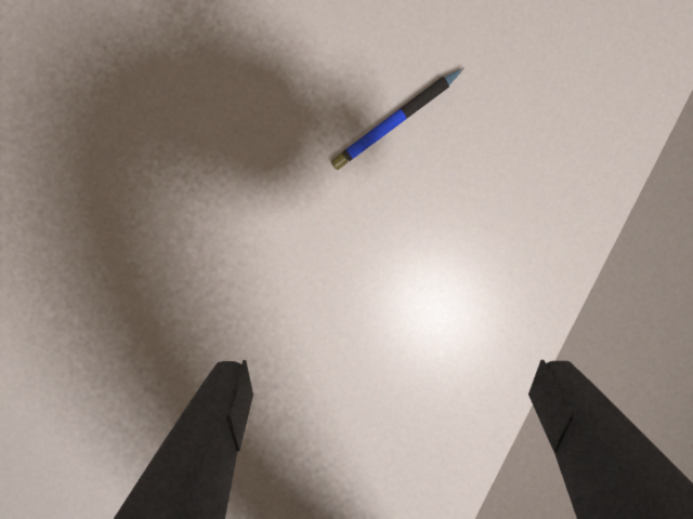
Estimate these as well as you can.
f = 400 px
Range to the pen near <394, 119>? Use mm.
228
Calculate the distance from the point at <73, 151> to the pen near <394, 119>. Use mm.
193
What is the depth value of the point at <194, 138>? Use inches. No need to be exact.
9
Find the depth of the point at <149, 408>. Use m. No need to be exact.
0.28
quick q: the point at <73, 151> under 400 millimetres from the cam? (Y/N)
Y
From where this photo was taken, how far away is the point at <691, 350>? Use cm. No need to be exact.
122
